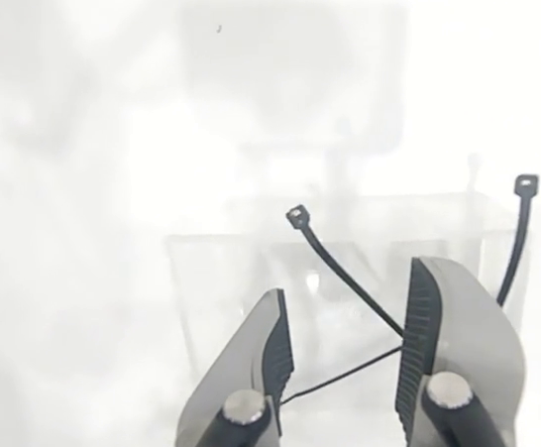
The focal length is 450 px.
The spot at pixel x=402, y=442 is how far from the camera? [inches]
Roughly 6.6 inches.

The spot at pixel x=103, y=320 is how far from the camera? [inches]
Roughly 7.3 inches.

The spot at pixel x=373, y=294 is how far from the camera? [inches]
Roughly 6.1 inches.

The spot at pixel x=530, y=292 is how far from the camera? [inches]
Roughly 5.5 inches.

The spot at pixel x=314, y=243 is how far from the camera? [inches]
Roughly 6.0 inches.

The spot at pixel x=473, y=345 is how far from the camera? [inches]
Roughly 3.4 inches.

